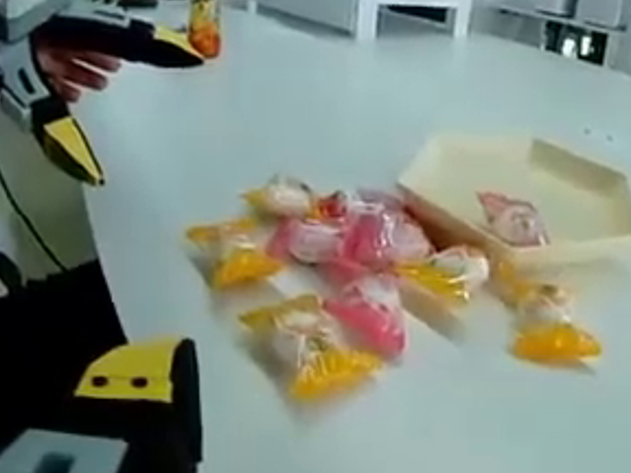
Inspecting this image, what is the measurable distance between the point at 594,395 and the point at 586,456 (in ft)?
0.141

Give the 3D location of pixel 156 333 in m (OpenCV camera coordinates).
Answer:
(-0.094, 0.059, 0.256)

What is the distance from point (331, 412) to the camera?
0.217 meters

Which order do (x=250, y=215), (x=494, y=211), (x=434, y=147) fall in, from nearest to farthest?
(x=494, y=211) < (x=250, y=215) < (x=434, y=147)

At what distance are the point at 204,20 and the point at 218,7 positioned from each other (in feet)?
0.120

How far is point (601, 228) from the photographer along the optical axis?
1.079 ft

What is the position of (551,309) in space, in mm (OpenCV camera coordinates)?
(132, 48, 242)

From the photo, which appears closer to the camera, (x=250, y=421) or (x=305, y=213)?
(x=250, y=421)

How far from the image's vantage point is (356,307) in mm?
247

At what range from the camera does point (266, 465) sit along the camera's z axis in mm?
192

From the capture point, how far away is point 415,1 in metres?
1.033

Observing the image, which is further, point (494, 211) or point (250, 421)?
point (494, 211)

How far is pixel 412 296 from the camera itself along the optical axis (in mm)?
287

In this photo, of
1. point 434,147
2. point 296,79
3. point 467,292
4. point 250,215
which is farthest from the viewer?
point 296,79

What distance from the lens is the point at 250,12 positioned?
4.249 ft

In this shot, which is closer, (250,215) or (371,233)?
(371,233)

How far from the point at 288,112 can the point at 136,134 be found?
192mm

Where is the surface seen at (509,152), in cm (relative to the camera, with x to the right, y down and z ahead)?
(19.6, -8.3, 43.4)

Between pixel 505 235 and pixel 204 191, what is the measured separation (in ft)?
0.812

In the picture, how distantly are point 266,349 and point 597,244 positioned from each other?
0.224 metres

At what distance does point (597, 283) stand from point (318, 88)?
495mm

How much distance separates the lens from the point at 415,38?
43.00 inches

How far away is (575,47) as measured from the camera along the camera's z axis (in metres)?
2.482
